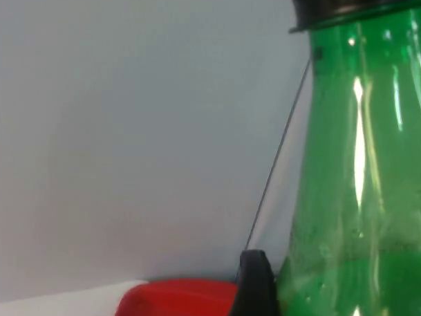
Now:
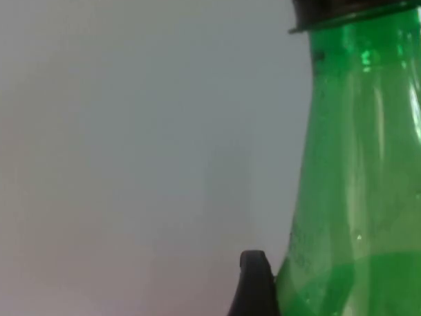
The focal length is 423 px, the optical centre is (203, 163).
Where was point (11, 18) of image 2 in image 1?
out of view
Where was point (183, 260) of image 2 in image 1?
[113, 193]
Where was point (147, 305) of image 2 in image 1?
[111, 232]
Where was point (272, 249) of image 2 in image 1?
[182, 165]
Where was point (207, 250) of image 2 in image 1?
[127, 181]
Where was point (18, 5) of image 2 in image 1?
out of view
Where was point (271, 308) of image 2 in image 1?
on the gripper
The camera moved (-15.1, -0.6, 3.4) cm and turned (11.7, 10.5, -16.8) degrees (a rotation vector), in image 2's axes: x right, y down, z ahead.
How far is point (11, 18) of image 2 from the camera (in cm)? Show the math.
Same point in image 1: out of view, so can't triangulate
Depth: about 21.1 cm
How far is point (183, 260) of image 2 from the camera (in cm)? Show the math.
Same point in image 1: (113, 193)
Lens distortion: small
Corrected for the turn = (113, 193) rotated by (-11.7, -10.5, 16.8) degrees = (6, 243)
Shift in x = 6 - 183 = -177 px
Pixels from centre = 6 - 203 = -197 px
Depth = (focal length * move right - pixels from centre * move ahead) / shift = (423 * (-15.1) - (-197) * 3.4) / (-177) = (-6387.3 - (-669.8)) / (-177) = -5717.5 / (-177) = 32.3 cm
